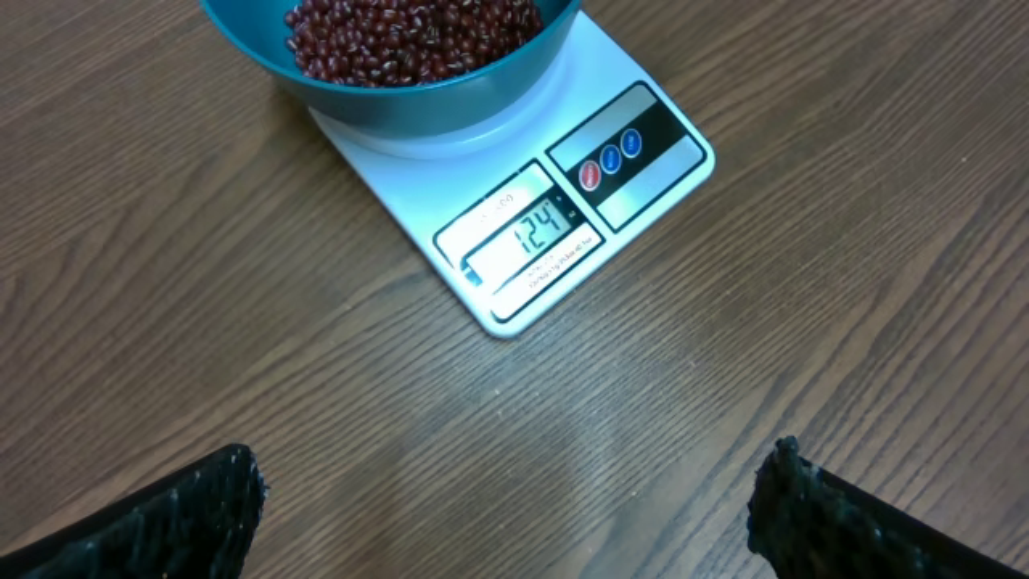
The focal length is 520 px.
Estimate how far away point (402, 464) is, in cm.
24.9
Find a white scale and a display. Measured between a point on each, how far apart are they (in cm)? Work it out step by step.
White scale: pixel (520, 195), depth ≈ 26.1 cm
Display: pixel (541, 225), depth ≈ 26.0 cm
Gap across the image ≈ 1.9 cm
Depth gap = 26.1 − 26.0 = 0.1 cm
Straight-line distance = √(gap across the image² + depth gap²) = √(1.9² + 0.1²) = 1.9 cm
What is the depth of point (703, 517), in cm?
24.2
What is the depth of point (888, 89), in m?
0.299
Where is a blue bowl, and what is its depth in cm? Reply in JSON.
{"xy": [405, 111], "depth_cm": 20.0}
